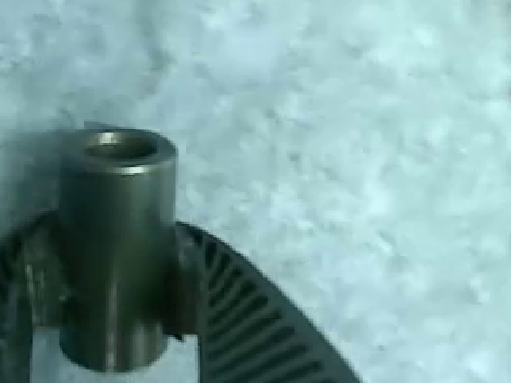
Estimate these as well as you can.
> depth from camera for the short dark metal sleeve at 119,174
around 10.3 cm
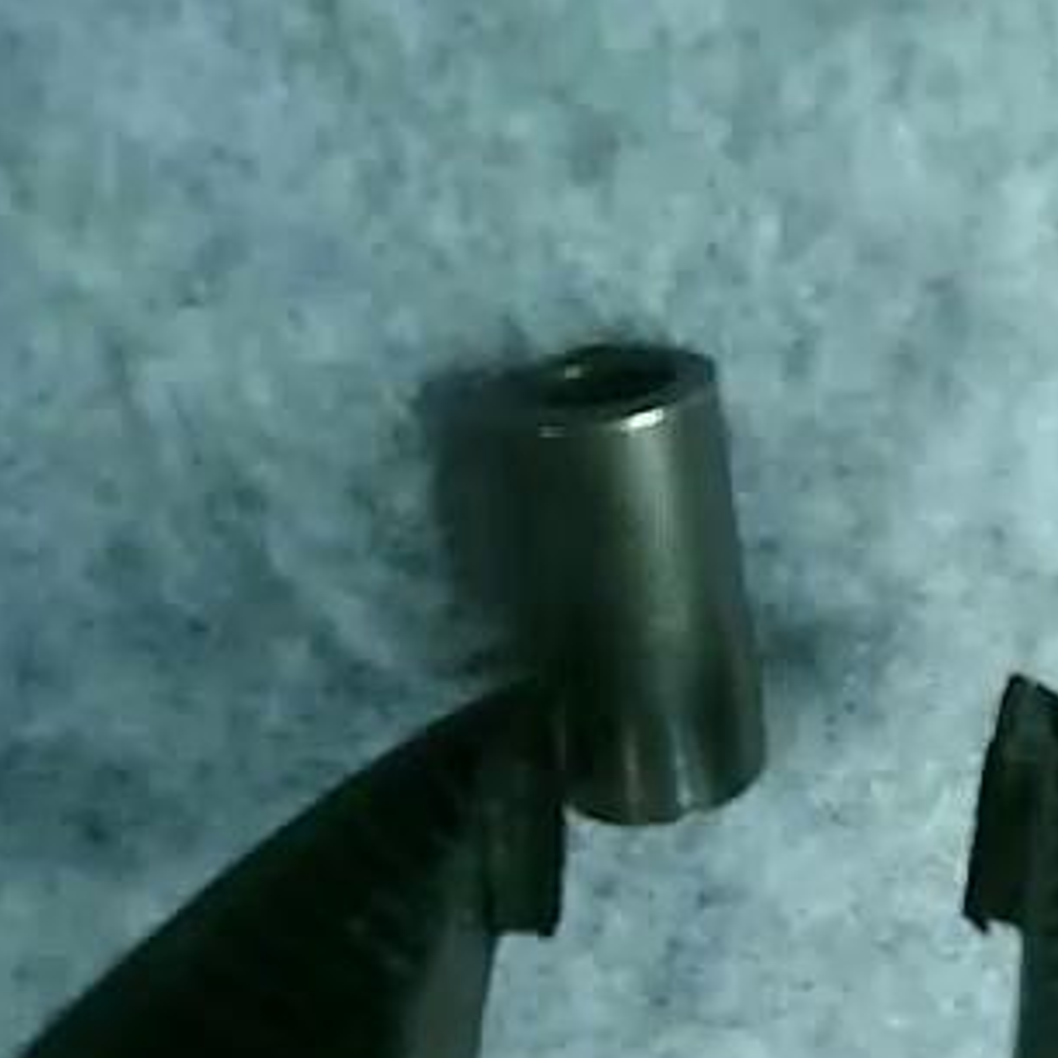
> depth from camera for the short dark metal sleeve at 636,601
around 11.4 cm
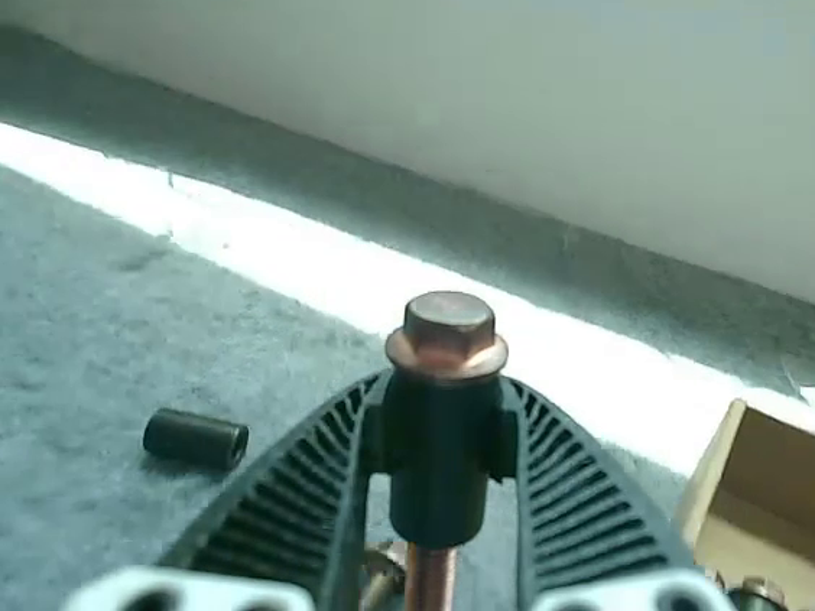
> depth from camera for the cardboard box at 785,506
around 27.6 cm
